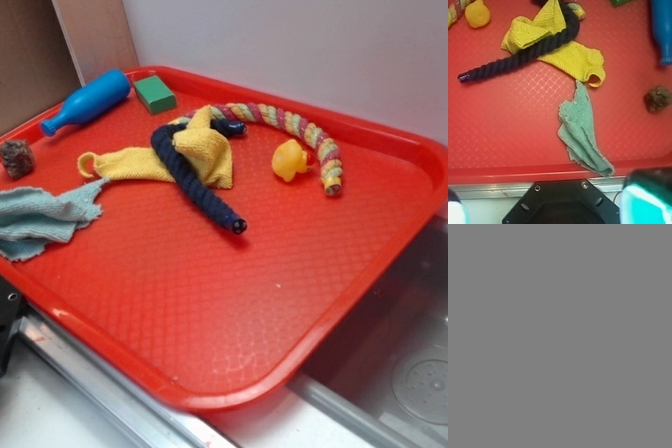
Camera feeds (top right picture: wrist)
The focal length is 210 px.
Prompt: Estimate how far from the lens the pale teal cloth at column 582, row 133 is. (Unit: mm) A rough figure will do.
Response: Around 252 millimeters.

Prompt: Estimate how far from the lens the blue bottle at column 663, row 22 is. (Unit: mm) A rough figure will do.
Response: Around 270 millimeters.

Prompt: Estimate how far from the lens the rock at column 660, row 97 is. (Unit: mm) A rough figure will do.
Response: Around 261 millimeters.

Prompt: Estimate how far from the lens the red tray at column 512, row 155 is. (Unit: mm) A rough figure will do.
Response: Around 277 millimeters.

